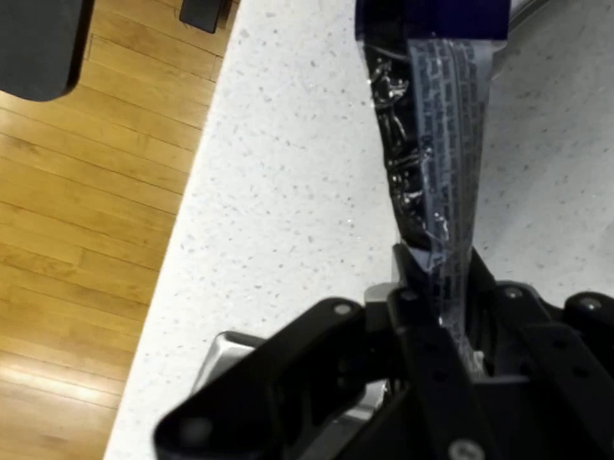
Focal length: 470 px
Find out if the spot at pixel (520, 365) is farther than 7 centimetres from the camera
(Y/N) Y
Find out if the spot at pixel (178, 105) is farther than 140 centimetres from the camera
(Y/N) N
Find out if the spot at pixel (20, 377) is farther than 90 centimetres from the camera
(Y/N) Y
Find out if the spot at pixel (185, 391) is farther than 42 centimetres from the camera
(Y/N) N
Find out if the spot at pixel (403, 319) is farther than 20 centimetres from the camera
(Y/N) N
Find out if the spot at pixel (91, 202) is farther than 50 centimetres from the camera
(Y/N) Y
